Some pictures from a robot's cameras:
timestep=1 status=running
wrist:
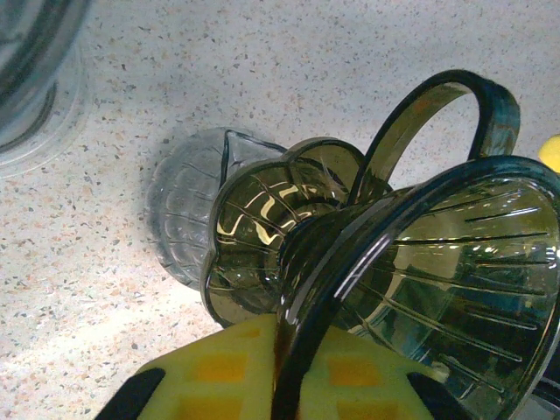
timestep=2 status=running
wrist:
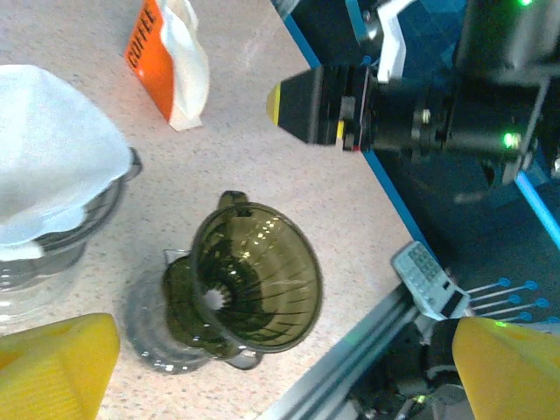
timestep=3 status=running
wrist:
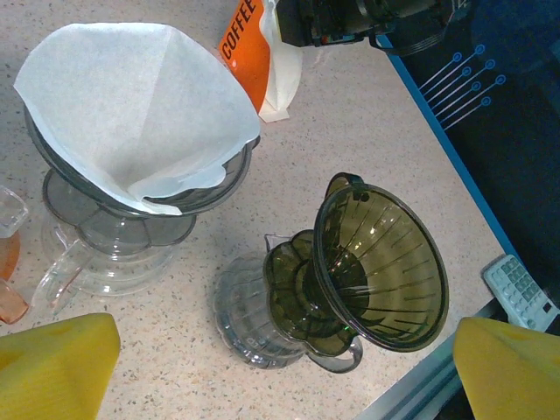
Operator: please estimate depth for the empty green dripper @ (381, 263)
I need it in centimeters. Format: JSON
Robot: {"estimate_cm": 25.4}
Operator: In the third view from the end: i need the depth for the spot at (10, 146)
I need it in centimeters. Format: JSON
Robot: {"estimate_cm": 17.9}
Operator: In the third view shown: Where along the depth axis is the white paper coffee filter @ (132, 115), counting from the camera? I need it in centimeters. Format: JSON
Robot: {"estimate_cm": 19.6}
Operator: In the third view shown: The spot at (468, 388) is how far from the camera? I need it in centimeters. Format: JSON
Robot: {"estimate_cm": 8.7}
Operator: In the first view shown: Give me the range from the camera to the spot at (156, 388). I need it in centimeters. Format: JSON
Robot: {"estimate_cm": 5.7}
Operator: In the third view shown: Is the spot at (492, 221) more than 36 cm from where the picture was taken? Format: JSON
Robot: {"estimate": true}
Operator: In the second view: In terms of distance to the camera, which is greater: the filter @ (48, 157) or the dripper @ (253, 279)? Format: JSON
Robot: {"estimate": "dripper"}
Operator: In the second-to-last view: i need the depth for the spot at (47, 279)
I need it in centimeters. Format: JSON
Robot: {"estimate_cm": 30.4}
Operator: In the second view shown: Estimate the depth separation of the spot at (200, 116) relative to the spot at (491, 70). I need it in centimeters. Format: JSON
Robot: {"estimate_cm": 29.5}
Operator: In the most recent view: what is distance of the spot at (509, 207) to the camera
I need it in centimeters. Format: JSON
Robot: {"estimate_cm": 66.1}
